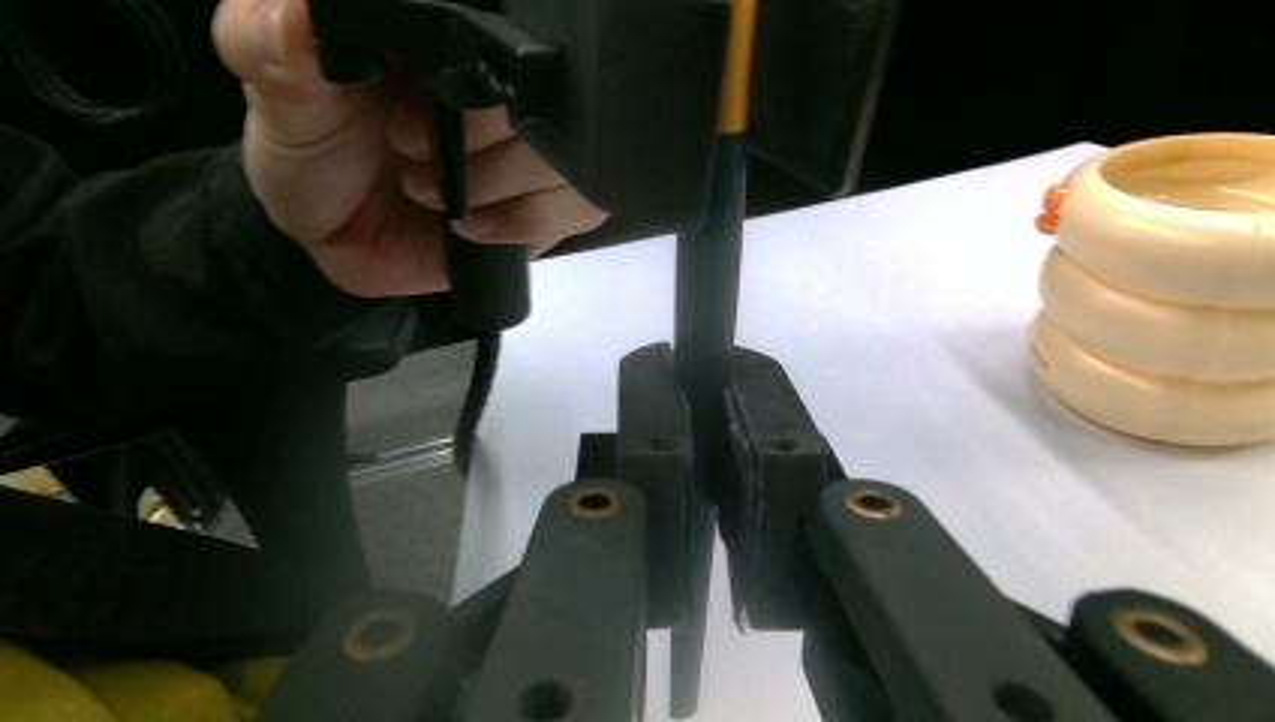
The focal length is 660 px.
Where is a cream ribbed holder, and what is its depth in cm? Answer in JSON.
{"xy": [1153, 329], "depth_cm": 23.7}
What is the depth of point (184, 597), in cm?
29.9
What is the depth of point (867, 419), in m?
0.307
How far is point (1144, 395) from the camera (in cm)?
25.2
